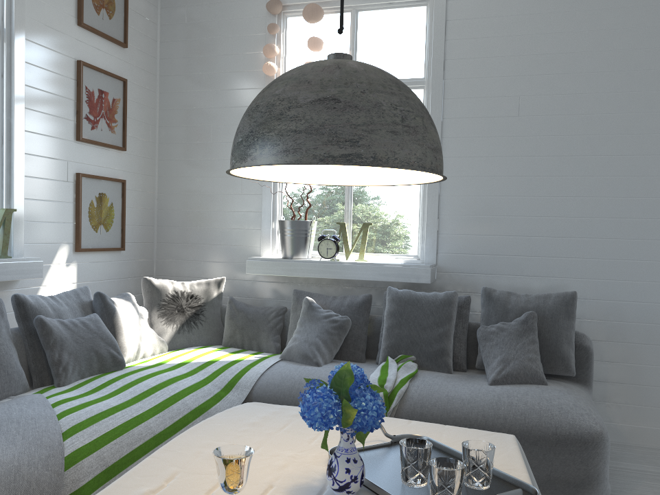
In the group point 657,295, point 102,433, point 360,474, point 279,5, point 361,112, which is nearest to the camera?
point 361,112

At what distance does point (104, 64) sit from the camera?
15.6 ft

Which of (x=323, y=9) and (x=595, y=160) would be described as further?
(x=323, y=9)

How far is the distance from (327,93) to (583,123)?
3.55m

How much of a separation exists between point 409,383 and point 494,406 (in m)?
0.53

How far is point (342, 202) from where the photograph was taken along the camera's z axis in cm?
504

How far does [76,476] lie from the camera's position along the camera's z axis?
245cm

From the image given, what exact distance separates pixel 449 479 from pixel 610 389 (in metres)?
3.35

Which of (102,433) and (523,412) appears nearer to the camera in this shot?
(102,433)

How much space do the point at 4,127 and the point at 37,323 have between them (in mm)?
1364

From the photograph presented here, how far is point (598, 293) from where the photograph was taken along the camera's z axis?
441cm

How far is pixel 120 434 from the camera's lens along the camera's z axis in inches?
111

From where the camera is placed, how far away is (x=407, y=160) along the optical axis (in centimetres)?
145

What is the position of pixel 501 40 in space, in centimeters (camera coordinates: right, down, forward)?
(128, -154, 459)

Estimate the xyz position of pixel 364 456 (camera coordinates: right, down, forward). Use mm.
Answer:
(110, 673, 1939)

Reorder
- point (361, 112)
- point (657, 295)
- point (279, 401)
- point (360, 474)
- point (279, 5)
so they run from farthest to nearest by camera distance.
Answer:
point (279, 5)
point (657, 295)
point (279, 401)
point (360, 474)
point (361, 112)

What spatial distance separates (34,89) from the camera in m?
4.08

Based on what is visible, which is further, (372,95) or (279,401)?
(279,401)

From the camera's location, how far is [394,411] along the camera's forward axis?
3.47 metres

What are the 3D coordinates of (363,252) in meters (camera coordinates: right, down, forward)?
(0.27, 0.04, 4.82)

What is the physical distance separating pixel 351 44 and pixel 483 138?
1.33 m

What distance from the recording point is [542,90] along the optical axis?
451cm

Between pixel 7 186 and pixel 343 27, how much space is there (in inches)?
121
